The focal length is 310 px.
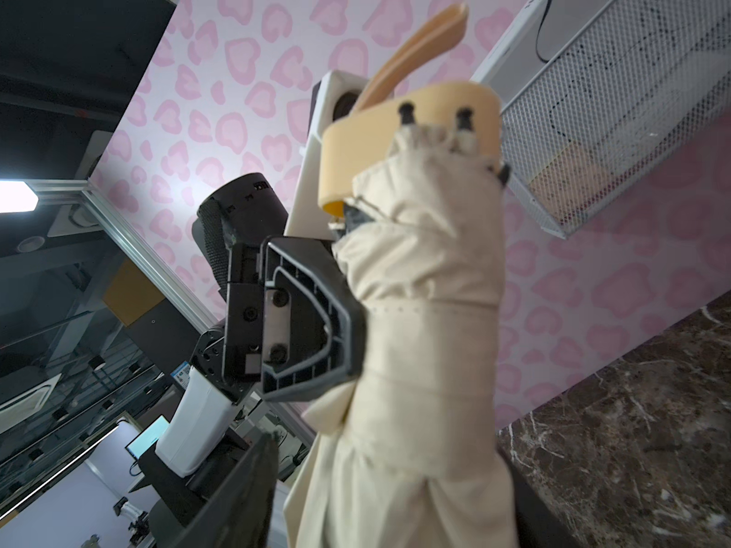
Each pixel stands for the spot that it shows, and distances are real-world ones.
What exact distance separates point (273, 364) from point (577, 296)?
1.849 ft

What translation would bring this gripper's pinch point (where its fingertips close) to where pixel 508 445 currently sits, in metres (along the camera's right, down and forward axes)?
(0.242, 0.221, 0.436)

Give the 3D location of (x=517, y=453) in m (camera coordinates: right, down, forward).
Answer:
(0.246, 0.272, 0.504)

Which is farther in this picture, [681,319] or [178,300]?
[178,300]

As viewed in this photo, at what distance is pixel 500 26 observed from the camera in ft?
1.503

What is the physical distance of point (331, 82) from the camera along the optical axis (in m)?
0.127

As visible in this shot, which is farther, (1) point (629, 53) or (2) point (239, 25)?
(2) point (239, 25)

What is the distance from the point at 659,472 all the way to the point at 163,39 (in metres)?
0.975

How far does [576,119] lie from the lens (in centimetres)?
38.0

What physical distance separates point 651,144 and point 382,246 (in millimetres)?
467

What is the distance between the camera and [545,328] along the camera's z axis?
554mm

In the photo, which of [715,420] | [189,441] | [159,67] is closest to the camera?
[189,441]

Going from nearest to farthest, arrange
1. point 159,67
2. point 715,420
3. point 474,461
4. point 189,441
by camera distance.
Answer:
point 474,461 → point 189,441 → point 715,420 → point 159,67

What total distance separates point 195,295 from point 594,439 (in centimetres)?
76.1

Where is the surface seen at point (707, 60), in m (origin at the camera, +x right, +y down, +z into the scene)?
(0.372, -0.217, 0.347)

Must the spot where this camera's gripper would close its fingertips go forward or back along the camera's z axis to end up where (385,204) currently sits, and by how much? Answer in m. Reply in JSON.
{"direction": "back", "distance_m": 0.023}

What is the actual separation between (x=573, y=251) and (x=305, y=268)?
0.551m

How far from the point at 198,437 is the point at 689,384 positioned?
22.82 inches

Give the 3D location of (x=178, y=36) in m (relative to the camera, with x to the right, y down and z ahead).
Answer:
(-0.352, -0.418, 0.568)

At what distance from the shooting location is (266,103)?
55.8 centimetres

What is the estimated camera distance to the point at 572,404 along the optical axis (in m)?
0.498

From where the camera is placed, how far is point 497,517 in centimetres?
6.2

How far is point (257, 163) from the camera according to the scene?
58.4cm

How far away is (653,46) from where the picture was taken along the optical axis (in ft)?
1.150

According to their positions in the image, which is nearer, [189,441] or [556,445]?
[189,441]

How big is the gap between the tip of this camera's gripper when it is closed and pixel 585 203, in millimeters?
435

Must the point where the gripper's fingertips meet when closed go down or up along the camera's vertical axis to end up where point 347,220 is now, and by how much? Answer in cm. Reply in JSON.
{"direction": "up", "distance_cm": 6.5}
